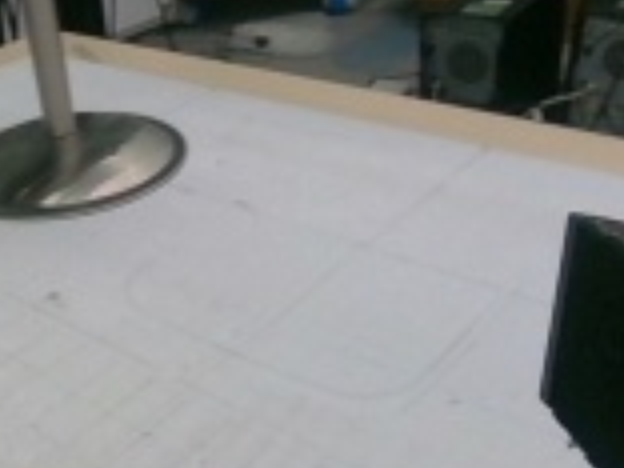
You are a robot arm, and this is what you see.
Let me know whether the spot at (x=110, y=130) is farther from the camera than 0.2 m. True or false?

True.

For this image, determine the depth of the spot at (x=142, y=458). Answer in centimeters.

Around 29.8 cm.

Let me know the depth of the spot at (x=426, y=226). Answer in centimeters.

Around 44.1 cm.

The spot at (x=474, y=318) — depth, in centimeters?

Around 37.4 cm.

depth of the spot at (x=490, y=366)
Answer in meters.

Around 0.347 m.

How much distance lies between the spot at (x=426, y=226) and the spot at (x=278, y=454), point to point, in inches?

Around 6.8 in.

